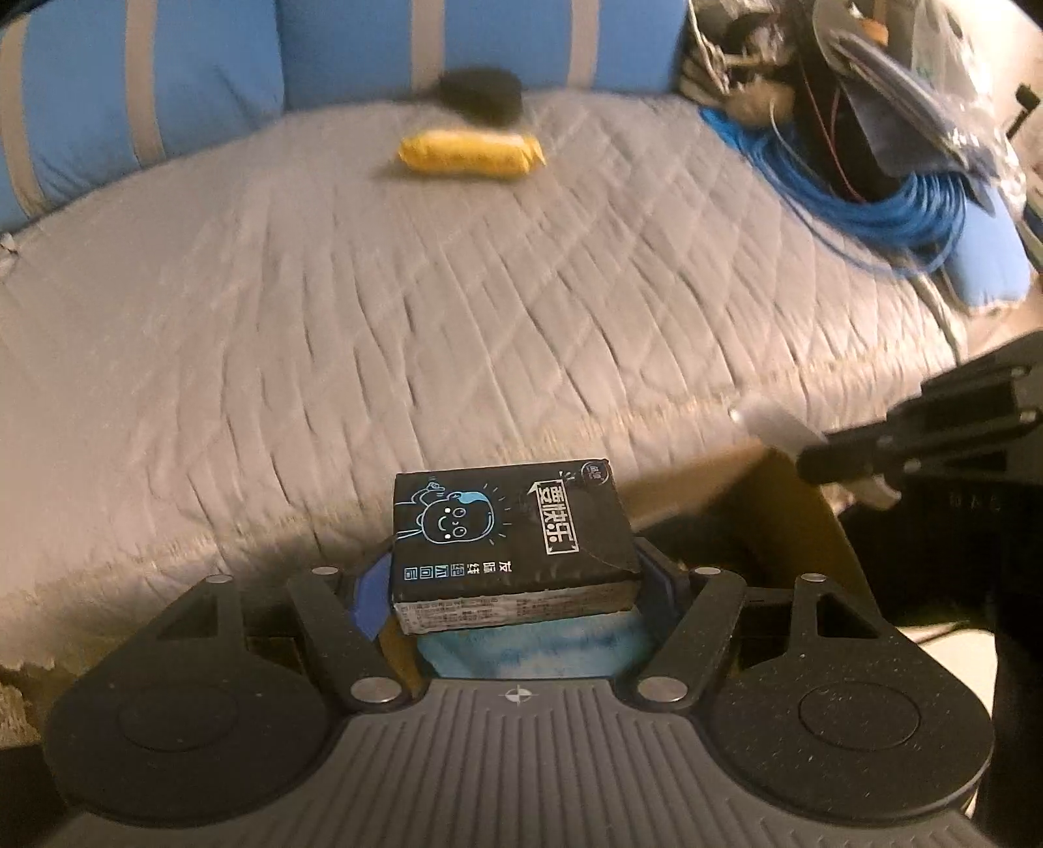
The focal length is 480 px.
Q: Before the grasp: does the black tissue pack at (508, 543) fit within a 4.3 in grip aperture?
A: Yes.
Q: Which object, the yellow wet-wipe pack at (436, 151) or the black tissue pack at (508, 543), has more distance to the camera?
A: The yellow wet-wipe pack.
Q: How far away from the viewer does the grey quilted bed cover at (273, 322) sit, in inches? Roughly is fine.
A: 12 in.
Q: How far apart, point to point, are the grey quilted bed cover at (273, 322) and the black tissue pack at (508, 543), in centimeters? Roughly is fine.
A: 27 cm.
